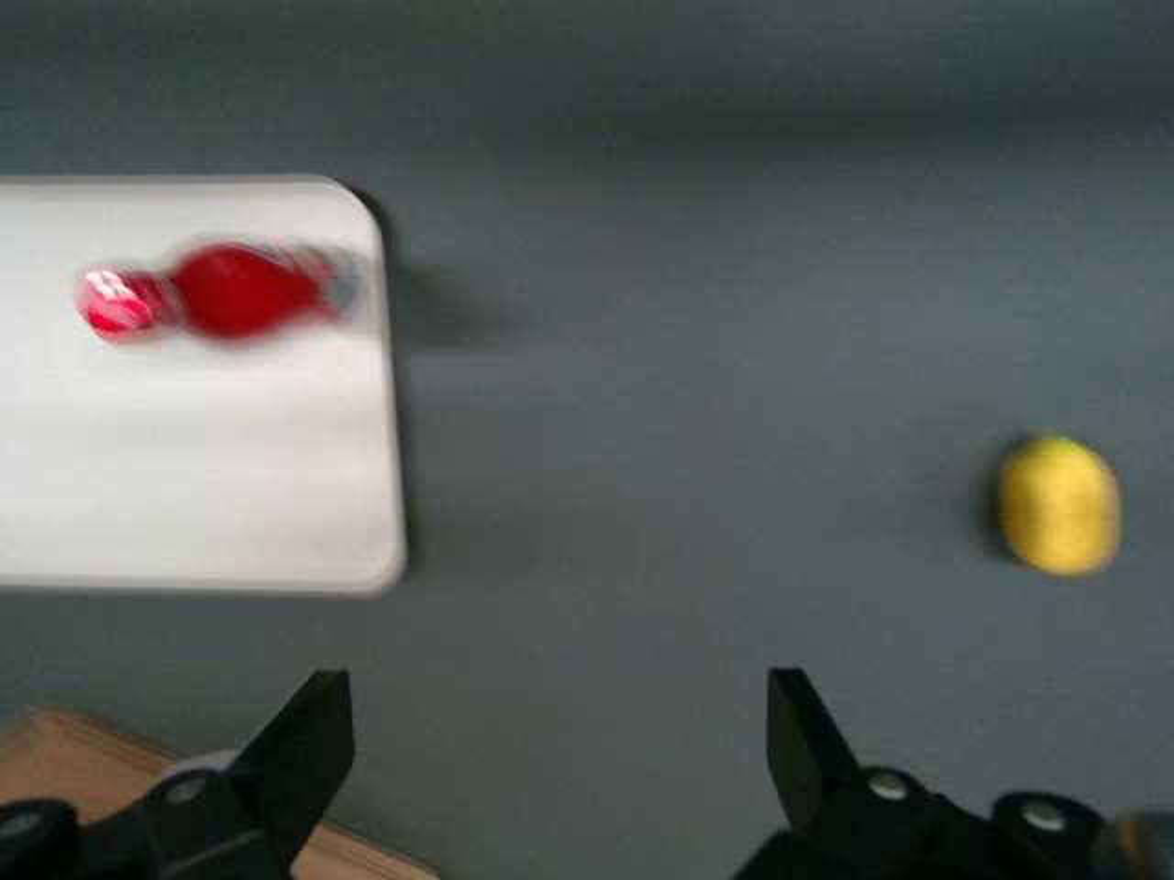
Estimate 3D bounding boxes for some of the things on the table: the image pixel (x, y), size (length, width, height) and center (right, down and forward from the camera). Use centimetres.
1. yellow lemon: [1059, 512], [8.6, 8.2, 4.8], [30.3, 3.6, 43.0] cm

